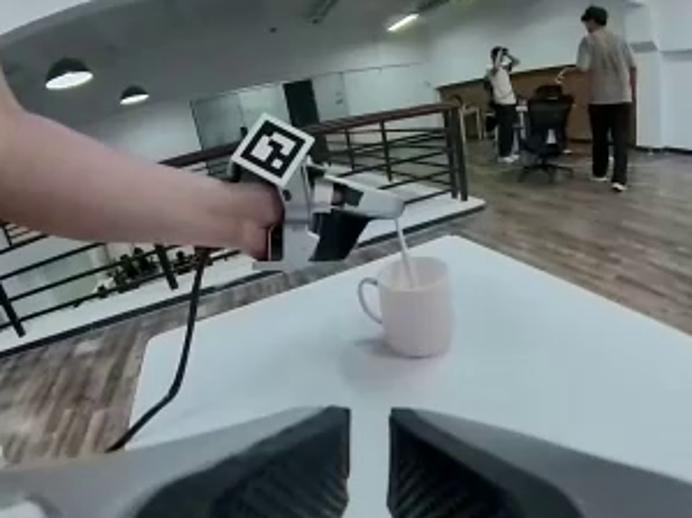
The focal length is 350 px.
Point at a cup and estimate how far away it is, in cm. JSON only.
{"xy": [413, 313], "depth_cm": 36.2}
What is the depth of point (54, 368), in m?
1.669
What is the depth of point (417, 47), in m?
5.932
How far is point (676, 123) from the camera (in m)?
3.849
